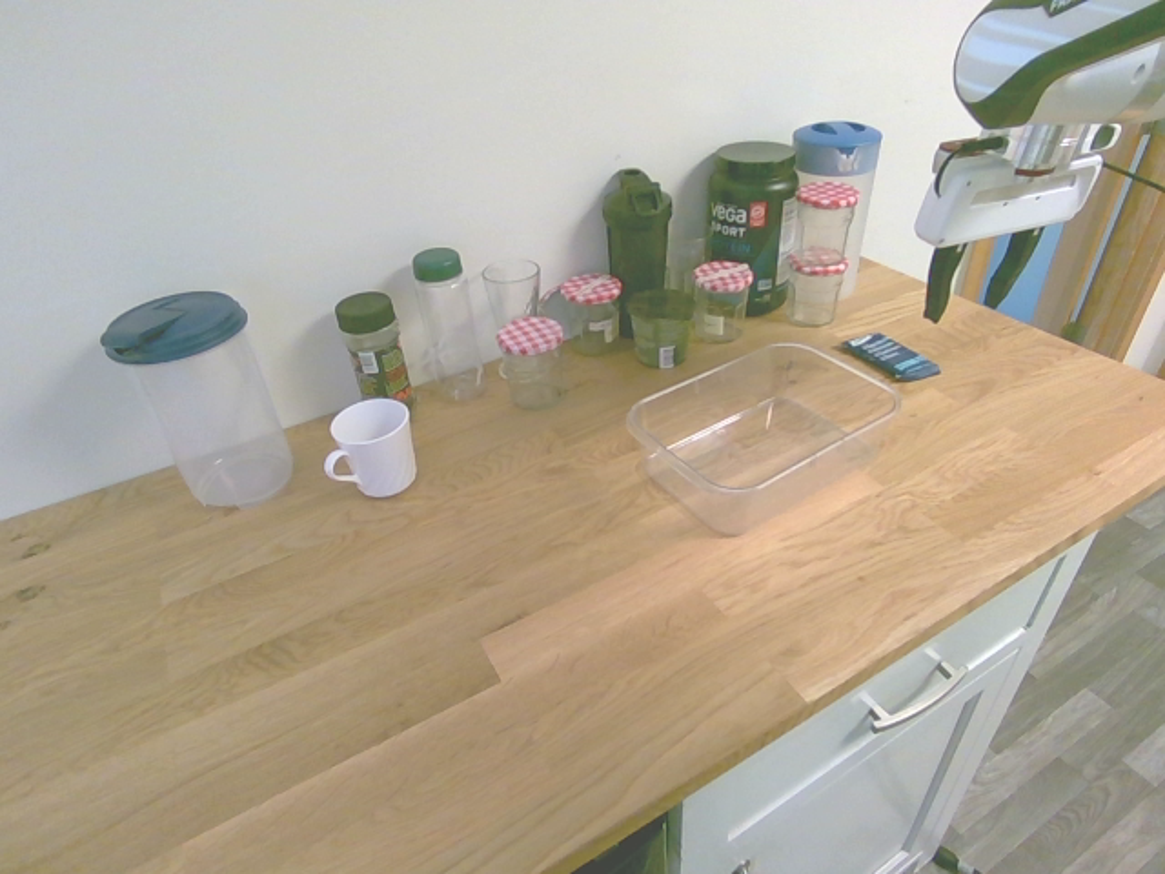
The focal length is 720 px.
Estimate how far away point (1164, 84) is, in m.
0.535
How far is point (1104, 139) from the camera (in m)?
0.682
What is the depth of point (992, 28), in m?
0.539
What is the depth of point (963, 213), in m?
0.687
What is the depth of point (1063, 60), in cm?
49.0
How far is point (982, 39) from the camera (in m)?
0.548
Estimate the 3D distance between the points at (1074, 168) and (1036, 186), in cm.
4.0
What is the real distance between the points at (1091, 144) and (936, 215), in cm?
15.3
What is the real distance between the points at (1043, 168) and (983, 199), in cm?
5.7
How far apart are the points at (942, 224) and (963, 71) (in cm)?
15.2
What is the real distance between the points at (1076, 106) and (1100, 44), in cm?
9.8
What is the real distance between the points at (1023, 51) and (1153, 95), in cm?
11.7
